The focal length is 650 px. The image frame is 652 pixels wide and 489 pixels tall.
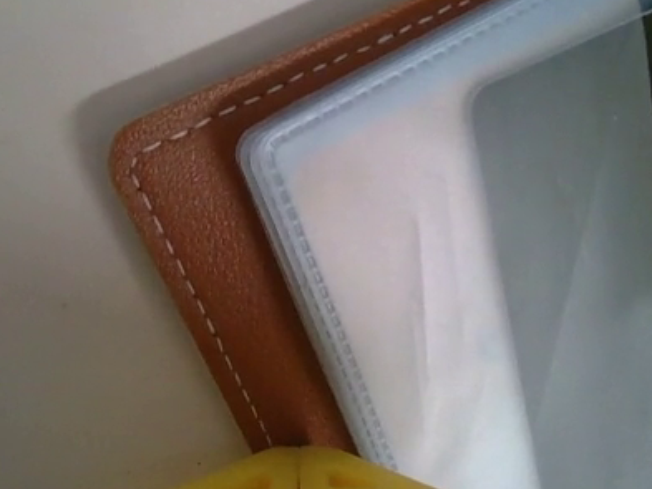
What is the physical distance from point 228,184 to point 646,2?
0.063 metres

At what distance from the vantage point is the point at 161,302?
0.081 meters

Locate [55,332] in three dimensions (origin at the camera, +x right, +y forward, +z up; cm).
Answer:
(-3.2, 7.6, -1.1)

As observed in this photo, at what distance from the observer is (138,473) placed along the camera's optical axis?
0.086 m

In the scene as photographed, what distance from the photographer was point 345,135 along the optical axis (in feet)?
0.247

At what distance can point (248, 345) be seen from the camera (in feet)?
0.268

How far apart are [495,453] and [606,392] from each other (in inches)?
0.89

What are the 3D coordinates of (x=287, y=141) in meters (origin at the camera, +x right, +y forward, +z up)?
(-0.004, 0.072, 0.011)

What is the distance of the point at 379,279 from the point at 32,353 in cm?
4.3

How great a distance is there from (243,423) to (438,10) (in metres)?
0.058

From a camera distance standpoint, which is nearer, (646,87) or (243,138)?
(243,138)

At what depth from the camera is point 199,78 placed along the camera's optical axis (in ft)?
0.249

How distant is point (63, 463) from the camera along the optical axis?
0.266 feet

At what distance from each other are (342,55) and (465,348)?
4.3 centimetres

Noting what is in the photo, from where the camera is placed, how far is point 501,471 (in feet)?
0.333

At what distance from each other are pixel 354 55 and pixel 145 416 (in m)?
0.053

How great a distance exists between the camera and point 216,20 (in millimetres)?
75

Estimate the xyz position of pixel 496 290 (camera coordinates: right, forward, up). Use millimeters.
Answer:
(23, 91, -6)

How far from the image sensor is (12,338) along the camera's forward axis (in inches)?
2.91
